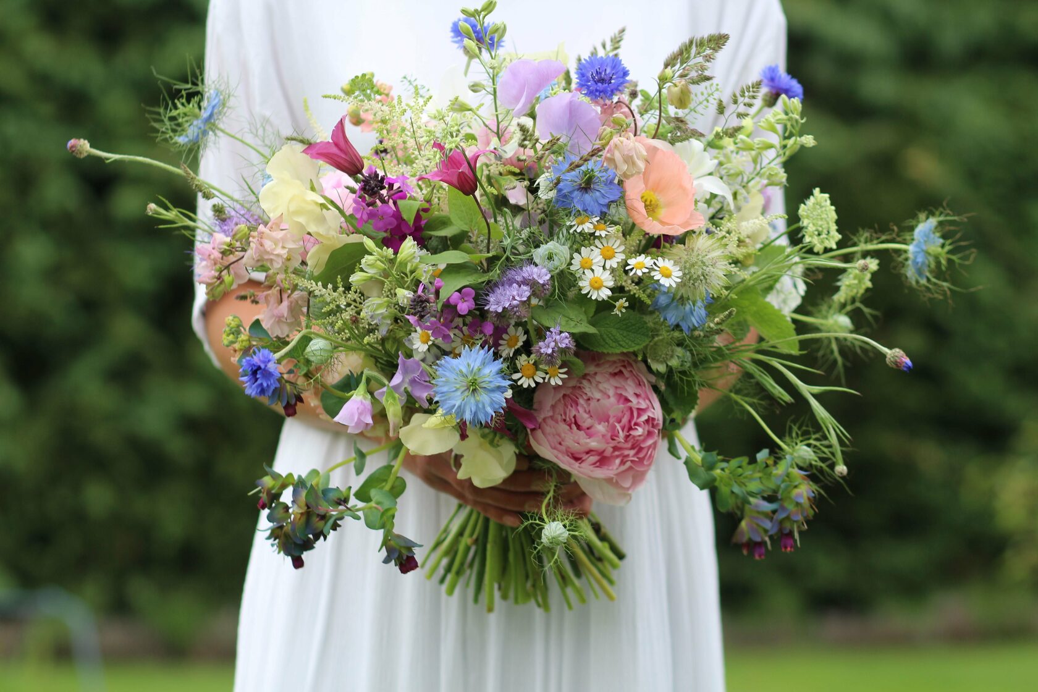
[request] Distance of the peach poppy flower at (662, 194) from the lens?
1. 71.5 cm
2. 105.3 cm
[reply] 2. 105.3 cm
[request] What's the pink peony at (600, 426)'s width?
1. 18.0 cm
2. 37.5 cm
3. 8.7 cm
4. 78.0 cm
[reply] 3. 8.7 cm
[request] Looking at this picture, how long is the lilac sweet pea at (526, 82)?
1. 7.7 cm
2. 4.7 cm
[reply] 2. 4.7 cm
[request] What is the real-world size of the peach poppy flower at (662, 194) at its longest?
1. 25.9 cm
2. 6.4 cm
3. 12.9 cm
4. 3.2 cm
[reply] 2. 6.4 cm
